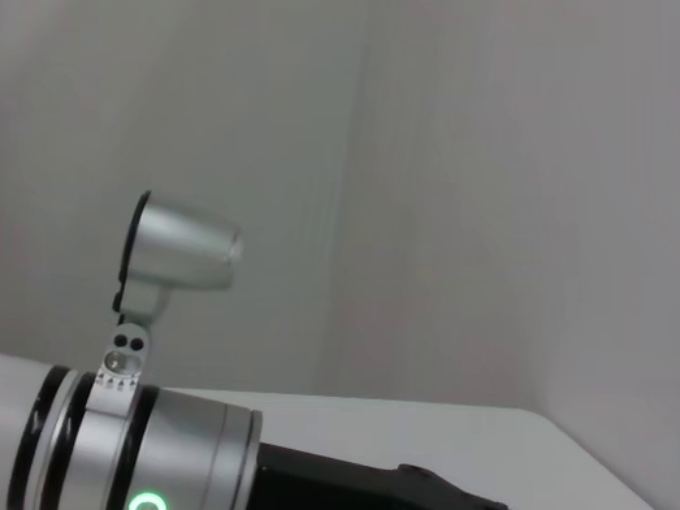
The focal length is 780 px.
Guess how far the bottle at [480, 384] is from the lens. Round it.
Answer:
I can't spot any bottle.
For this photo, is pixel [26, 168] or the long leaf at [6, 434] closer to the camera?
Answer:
There isn't a long leaf in this view.
depth of the pale wall at [520, 167]
Roughly is fine.
Answer:
834 millimeters
Compared with pixel [154, 91], is the rounded silver housing at [180, 251] farther from the camera? Write 1 for yes and 0 for no.
Answer:
0
Camera-to-pixel [567, 143] range? Roughly is fine.
Answer:
765 millimeters
